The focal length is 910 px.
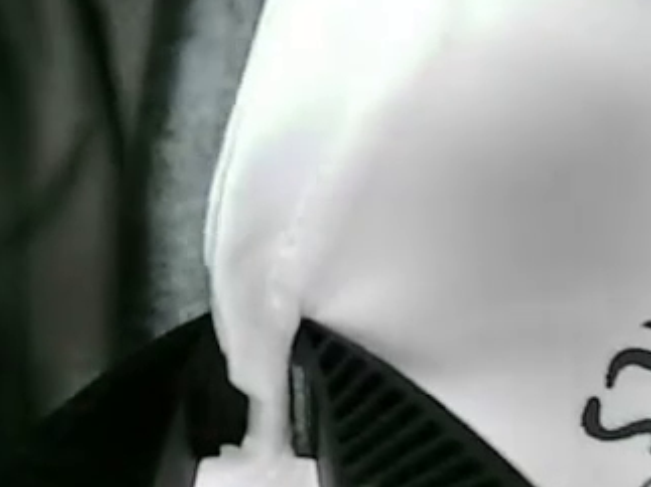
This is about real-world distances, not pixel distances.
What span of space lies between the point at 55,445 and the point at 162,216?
3.6cm

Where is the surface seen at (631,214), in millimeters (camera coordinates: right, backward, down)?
(38, -116, -4)

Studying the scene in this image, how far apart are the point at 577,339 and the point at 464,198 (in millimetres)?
27

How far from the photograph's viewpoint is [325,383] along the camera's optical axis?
11.2cm

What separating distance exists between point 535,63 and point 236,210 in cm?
4.0

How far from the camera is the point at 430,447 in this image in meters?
0.100

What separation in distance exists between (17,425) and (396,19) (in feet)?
0.268

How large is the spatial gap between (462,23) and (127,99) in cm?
4.2

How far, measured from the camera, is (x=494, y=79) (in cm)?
10.7

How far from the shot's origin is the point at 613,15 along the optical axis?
4.10 inches

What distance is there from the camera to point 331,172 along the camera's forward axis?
4.44 inches

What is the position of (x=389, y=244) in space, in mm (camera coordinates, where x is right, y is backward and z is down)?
(8, -119, 0)

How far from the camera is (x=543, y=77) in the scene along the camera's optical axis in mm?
107

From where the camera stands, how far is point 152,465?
0.323ft

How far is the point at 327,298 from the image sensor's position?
0.401ft

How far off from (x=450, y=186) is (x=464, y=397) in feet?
0.108

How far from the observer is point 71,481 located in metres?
0.095

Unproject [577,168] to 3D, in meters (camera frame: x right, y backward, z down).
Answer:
(0.031, -0.113, -0.009)
